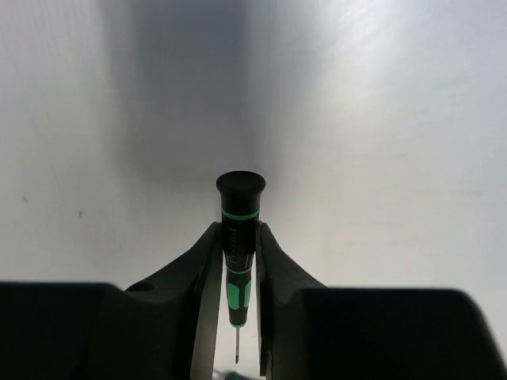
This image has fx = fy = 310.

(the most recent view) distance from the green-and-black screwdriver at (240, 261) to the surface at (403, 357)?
Roughly 11.5cm.
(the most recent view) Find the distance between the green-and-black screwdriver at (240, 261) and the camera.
Roughly 14.1cm.
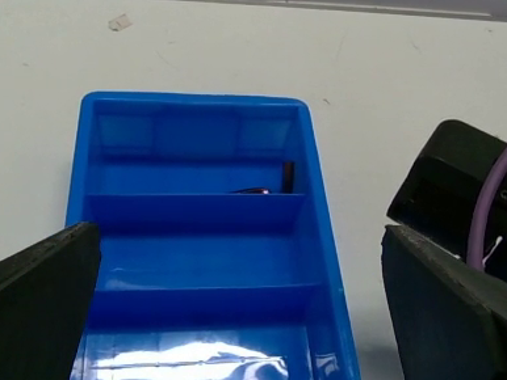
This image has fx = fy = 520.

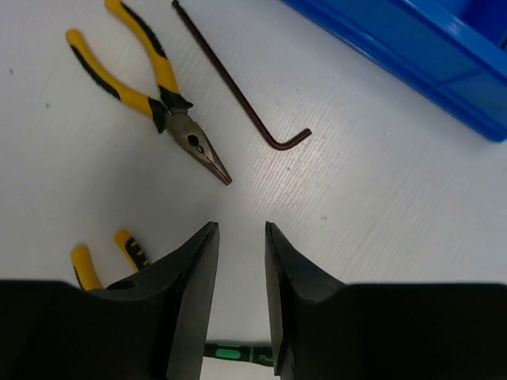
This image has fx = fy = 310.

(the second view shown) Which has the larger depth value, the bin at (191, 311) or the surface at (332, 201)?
The surface at (332, 201).
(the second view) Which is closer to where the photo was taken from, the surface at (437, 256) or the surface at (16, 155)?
The surface at (437, 256).
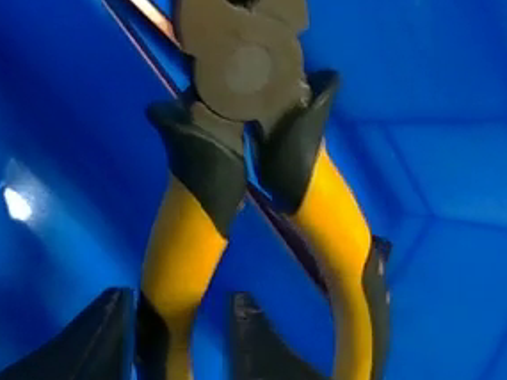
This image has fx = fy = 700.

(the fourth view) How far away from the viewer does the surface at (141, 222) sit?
Roughly 18.7cm.
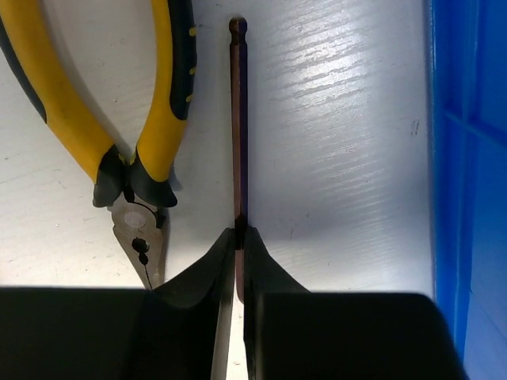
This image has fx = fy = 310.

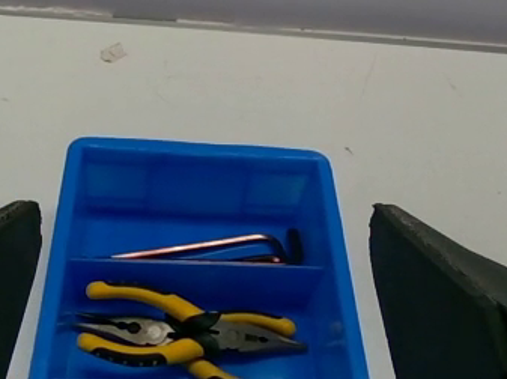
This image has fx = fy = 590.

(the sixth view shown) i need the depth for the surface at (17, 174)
Roughly 50.3cm.
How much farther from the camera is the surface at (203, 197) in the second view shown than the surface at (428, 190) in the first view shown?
25.3cm.
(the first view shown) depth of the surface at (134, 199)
Roughly 19.2cm.
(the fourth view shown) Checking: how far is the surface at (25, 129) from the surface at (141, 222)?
Roughly 4.0cm.
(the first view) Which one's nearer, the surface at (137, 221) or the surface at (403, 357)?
The surface at (403, 357).
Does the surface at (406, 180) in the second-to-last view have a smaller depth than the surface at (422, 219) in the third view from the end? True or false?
True.
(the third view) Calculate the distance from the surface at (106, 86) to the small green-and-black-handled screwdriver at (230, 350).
Roughly 24.0cm.
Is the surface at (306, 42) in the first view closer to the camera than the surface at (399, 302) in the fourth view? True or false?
True.
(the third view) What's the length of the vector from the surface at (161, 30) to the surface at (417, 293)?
Roughly 26.3cm.
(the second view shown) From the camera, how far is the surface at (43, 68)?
Roughly 55.9cm.
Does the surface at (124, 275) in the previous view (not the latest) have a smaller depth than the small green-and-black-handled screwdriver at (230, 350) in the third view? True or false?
True.
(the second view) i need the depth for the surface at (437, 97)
Roughly 62.2cm.
